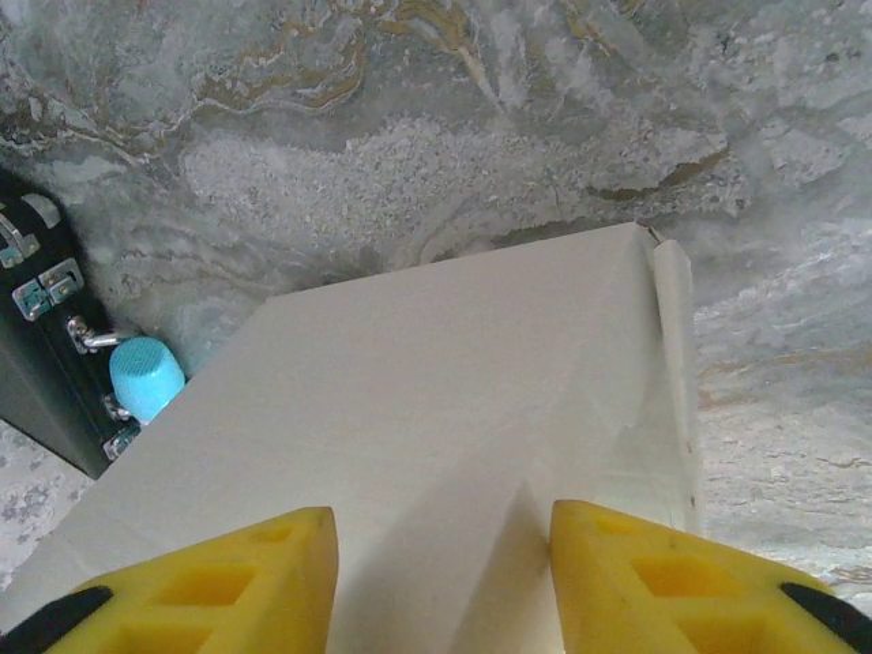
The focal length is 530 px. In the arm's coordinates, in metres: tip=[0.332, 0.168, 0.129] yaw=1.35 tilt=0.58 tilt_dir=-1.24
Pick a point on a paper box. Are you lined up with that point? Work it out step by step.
Paper box: at (438, 401)
Going straight down, the gripper lands at: (443, 529)
Offset right in the picture ≈ -0.018 m
Offset up in the picture ≈ -0.007 m (as if seen from straight overhead; perspective puts the point's pixel above the landing spot)
Picture right, in the arm's axes = (cos(yaw), sin(yaw)) = (cos(1.35), sin(1.35)) = (0.219, 0.976)
Picture up, in the arm's axes = (-sin(yaw), cos(yaw)) = (-0.976, 0.219)
Move = offset right × picture right + offset up × picture up = -0.018 × (0.219, 0.976) + (-0.007) × (-0.976, 0.219) = (0.003, -0.019) m
Goal = tip + move = (0.332, 0.168) + (0.003, -0.019) = (0.335, 0.149) m
Distance to move = √(0.003² + (-0.019)²) = 0.019 m
Lined up (within 0.02 m)? 0.019 < 0.02, so yes
